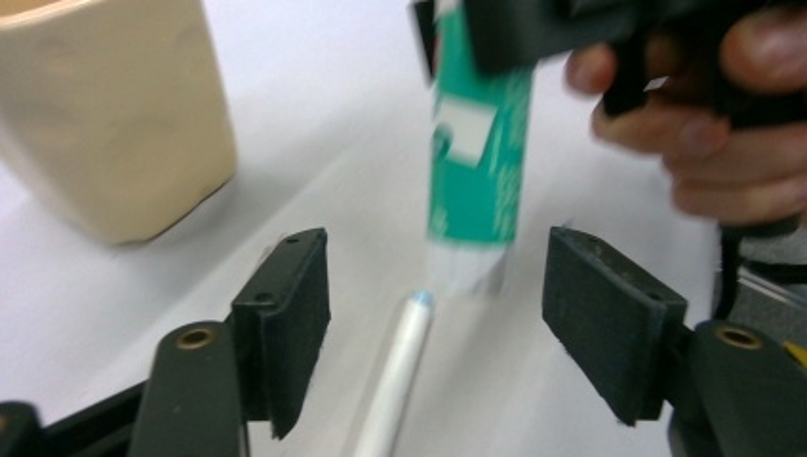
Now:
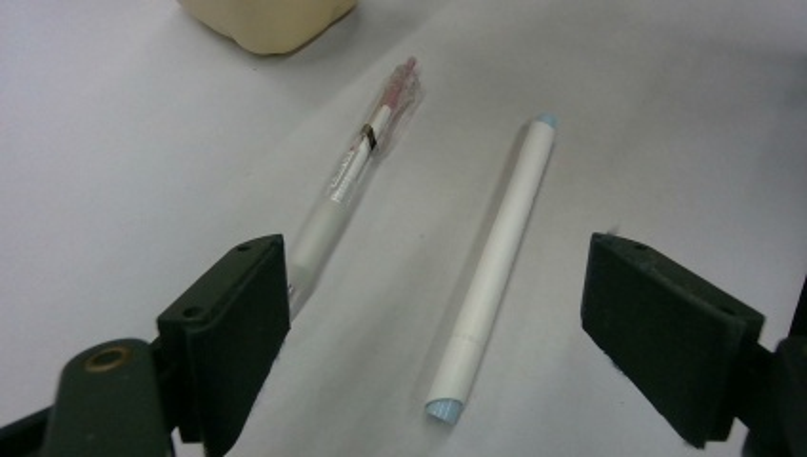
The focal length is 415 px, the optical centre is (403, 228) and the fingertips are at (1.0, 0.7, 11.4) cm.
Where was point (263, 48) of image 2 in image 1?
[119, 234]
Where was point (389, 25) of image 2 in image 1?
[268, 194]
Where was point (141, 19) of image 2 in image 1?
out of view
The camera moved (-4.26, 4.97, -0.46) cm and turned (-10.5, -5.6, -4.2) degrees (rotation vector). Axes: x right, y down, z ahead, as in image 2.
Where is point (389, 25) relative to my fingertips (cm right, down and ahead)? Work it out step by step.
Match in image 1: (268, 194)
Lens distortion: small
With the camera's turn undone = (268, 194) rotated by (10.5, 5.6, 4.2) degrees = (314, 109)
Parallax in y = 109 - 25 = 84 px
Pixels from centre = 109 - 228 = -119 px
Depth = (focal length * move down - pixels from centre * move ahead) / parallax = (415 * 4.97 - (-119) * (-0.46)) / 84 = (2062.55 - 54.74) / 84 = 2007.81 / 84 = 23.9 cm
Right of the camera = (x - centre x) * depth / focal length = (389 - 403) * 23.9 / 415 = -0.8 cm
Down from the camera = (y - centre y) * depth / focal length = (25 - 228) * 23.9 / 415 = -11.7 cm
Offset = (right, down, depth) - fingertips = (-0.8, -11.7, 23.9) - (1.0, 0.7, 11.4) = (-1.8, -12.4, 12.5) cm
Between the fingers? no
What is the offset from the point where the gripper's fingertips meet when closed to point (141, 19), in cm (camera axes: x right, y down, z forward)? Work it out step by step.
Match in image 1: out of view, so can't triangulate
Depth ≈ 22.5 cm
Right of the camera ≈ -14.4 cm
Down from the camera ≈ -11.5 cm
Offset = (right, down, depth) - fingertips = (-14.4, -11.5, 22.5) - (1.0, 0.7, 11.4) = (-15.4, -12.2, 11.1) cm
Between the fingers? no
